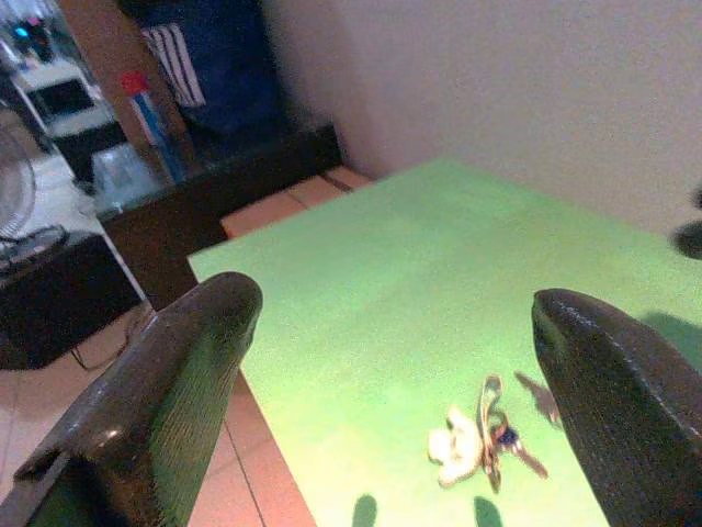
<question>Is the spot at 666,137 further away from the camera than the spot at 156,421? Answer yes or no.</question>
<answer>yes</answer>
<question>Is the spot at 161,122 further away from the camera than the spot at 548,362? Answer yes or no.</question>
<answer>yes</answer>
<question>Is the spot at 304,23 further away from the camera than the spot at 343,166? Answer yes or no.</question>
<answer>no</answer>
<question>What's the z-distance of the spot at 643,209 from the camera? Use a full sentence.</question>
<answer>The spot at 643,209 is at a depth of 47.6 cm.</answer>
<question>What's the length of the vector from the spot at 156,421 to the spot at 161,122? Use a full sentence.</question>
<answer>The real-world distance between the spot at 156,421 and the spot at 161,122 is approximately 122.0 cm.</answer>
<question>Taking depth into account, what's the distance between the spot at 548,362 and the spot at 643,209? Use a full sentence.</question>
<answer>The 3D distance between the spot at 548,362 and the spot at 643,209 comes to 47.7 cm.</answer>
